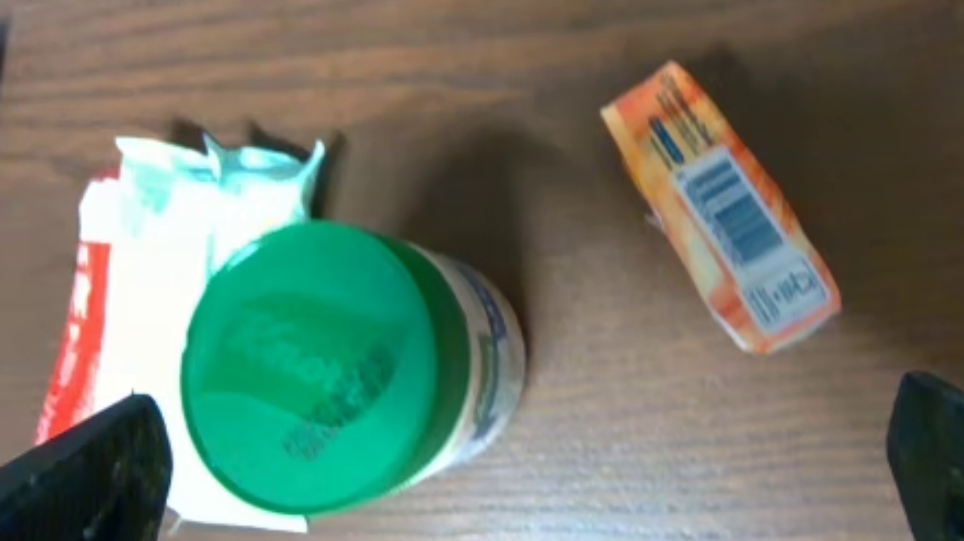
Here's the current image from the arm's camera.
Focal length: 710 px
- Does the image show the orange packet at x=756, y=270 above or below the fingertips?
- above
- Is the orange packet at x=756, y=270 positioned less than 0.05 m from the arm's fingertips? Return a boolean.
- false
